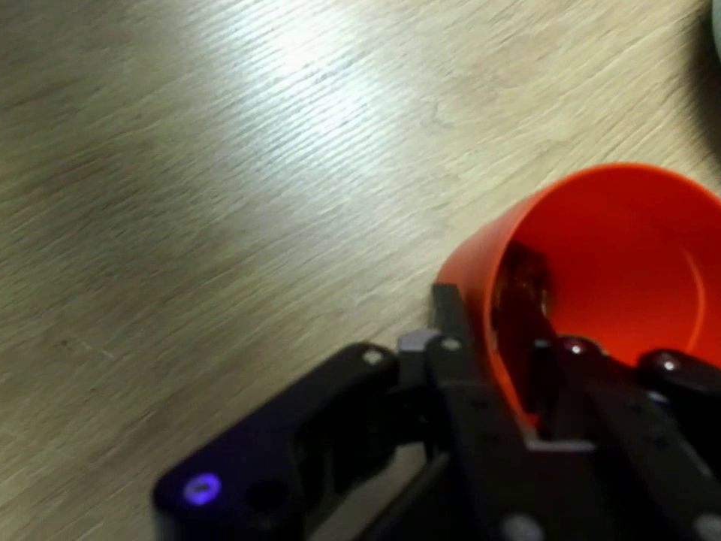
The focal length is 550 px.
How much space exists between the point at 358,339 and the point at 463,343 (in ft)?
0.50

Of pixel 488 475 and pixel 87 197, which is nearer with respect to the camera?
pixel 488 475

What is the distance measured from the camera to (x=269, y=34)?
280 millimetres

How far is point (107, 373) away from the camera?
10.58 inches

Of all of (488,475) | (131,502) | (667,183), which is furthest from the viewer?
(131,502)

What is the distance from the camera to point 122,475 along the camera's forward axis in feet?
0.88

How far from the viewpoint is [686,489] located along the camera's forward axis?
7.5cm

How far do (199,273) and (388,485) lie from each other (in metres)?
0.14

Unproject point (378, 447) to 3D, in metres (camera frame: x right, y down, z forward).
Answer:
(0.004, 0.039, 0.122)

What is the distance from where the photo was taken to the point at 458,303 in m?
0.15

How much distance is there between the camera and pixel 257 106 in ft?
0.91

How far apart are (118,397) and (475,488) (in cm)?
23.7

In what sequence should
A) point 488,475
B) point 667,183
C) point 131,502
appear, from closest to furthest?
point 488,475, point 667,183, point 131,502

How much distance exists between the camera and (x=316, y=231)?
0.916 feet

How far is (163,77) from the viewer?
0.28 m

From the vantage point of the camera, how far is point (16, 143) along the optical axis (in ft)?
0.88

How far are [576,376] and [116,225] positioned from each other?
23.1 cm

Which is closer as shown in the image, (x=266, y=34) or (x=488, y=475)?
(x=488, y=475)

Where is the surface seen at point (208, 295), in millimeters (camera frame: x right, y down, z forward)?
(-75, 12, 274)

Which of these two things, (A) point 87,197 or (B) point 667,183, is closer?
(B) point 667,183

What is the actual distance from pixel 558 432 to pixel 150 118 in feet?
0.78

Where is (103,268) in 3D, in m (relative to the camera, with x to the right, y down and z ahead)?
(-0.125, -0.001, 0.270)

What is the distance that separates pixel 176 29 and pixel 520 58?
177 millimetres
